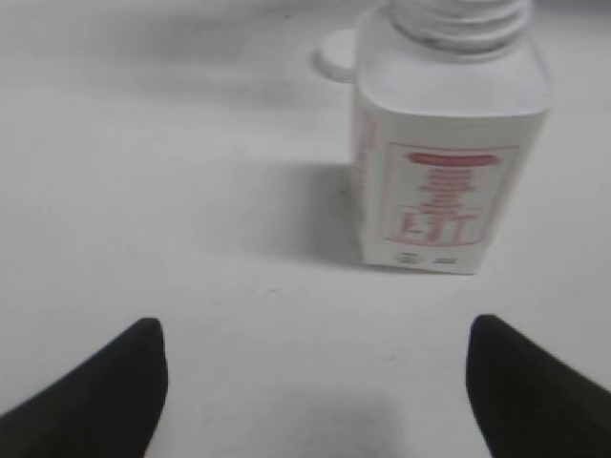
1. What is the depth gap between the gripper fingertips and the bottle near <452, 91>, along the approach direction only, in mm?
The bottle near <452, 91> is 47 mm ahead.
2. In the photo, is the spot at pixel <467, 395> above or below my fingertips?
The spot at pixel <467, 395> appears below the fingertips in the photo.
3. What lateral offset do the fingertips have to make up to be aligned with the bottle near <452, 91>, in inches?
About 1.6 in right, I think.
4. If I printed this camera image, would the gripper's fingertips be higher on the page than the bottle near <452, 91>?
No.
